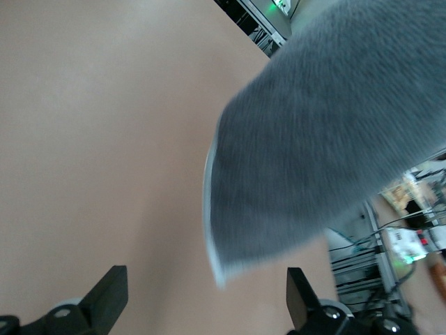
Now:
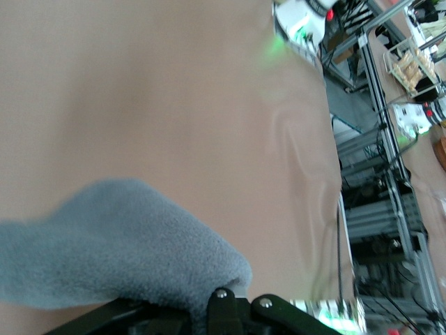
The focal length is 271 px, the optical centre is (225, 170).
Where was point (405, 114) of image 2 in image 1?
[399, 240]
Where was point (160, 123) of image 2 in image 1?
[144, 271]
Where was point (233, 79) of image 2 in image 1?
hidden
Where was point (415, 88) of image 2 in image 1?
[405, 209]
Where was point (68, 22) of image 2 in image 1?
[68, 154]
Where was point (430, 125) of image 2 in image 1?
[425, 253]
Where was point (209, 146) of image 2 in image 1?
[197, 297]
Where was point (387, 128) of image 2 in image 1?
[382, 253]
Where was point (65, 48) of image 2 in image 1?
[56, 182]
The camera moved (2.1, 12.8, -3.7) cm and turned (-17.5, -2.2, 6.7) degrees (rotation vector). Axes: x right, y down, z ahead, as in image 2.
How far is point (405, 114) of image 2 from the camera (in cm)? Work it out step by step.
In image 1: (399, 240)
Lens distortion: small
With the camera's turn undone = (399, 240) rotated by (17.5, 2.2, -6.7) degrees = (413, 135)
Shift in y = 135 - 114 = 21 px
Pixels from centre = 135 - 170 = -35 px
Depth = (focal length · move down - pixels from centre · move ahead) / shift = (271 · 12.8 - (-35) · (-3.7)) / 21 = (3468.8 - 129.5) / 21 = 3339.3 / 21 = 159.0 cm
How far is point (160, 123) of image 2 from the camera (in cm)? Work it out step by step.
In image 1: (144, 271)
Lens distortion: small
With the camera's turn undone = (144, 271) rotated by (17.5, 2.2, -6.7) degrees = (167, 191)
Shift in y = 191 - 123 = 68 px
Pixels from centre = 191 - 170 = 21 px
Depth = (focal length · move down - pixels from centre · move ahead) / shift = (271 · 12.8 - 21 · (-3.7)) / 68 = (3468.8 - (-77.7)) / 68 = 3546.5 / 68 = 52.2 cm
